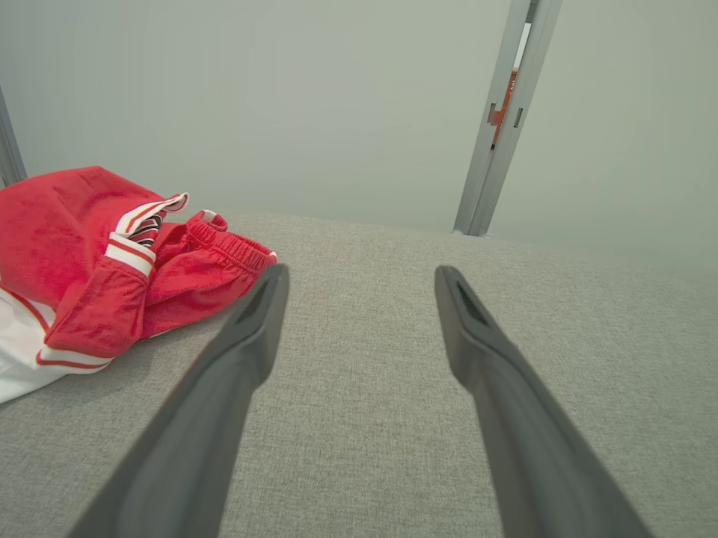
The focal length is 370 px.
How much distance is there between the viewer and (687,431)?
24.4cm

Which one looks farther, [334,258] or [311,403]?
[334,258]

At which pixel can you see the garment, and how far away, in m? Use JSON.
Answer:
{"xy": [73, 276], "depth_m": 0.225}

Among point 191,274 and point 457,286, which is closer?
point 457,286

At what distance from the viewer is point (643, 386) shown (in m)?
0.27

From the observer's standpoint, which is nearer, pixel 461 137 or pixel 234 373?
pixel 234 373

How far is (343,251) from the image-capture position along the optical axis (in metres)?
0.40

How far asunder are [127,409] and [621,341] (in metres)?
0.38

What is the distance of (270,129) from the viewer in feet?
2.31

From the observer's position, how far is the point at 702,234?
770 mm

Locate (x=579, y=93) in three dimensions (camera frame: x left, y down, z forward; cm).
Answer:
(-39.5, -31.5, 64.4)

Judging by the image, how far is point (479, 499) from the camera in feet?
0.65

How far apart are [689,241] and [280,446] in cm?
96.3

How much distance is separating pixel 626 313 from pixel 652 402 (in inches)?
4.43

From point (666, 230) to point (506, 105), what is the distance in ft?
1.48

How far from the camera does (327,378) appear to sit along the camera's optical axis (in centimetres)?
25.1

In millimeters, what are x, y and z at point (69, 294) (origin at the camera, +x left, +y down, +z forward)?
(173, 16, 211)

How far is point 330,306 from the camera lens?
12.26 inches
